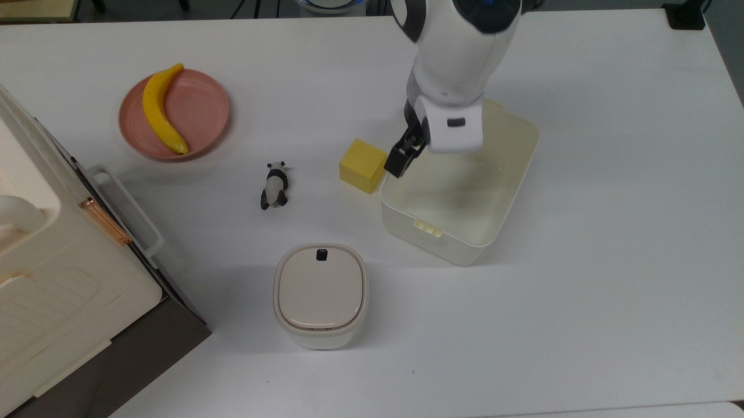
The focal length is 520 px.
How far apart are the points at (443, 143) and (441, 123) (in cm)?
2.3
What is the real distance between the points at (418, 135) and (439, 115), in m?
0.091
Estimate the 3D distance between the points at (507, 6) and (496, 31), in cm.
2.4
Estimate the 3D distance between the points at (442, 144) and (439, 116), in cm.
3.2
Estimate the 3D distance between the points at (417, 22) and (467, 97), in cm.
9.9
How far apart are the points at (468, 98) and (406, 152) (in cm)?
13.2
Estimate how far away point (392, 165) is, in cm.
73.1
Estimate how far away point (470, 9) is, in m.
0.471
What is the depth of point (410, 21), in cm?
54.8
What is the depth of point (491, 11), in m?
0.473
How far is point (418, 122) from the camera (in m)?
0.657
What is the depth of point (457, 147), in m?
0.596
